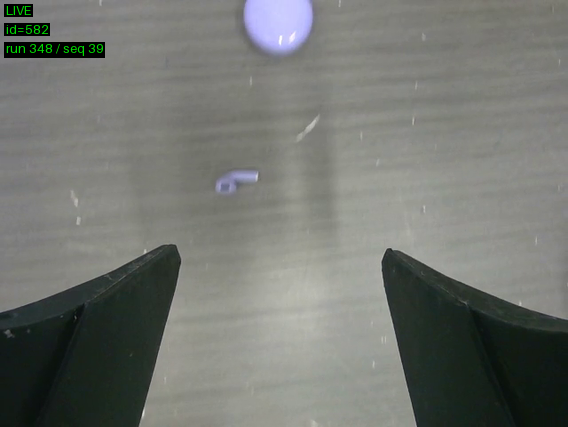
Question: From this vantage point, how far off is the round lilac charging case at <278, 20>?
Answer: 23.7 centimetres

